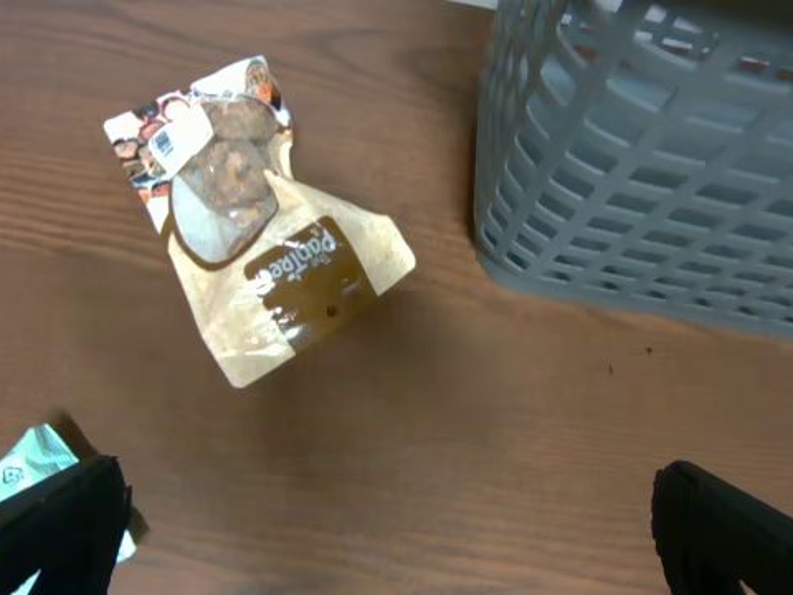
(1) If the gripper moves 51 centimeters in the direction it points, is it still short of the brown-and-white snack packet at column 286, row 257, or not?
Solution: No.
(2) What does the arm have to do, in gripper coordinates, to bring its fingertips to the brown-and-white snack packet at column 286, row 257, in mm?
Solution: Left by 68 millimeters, then down by 57 millimeters, then forward by 253 millimeters.
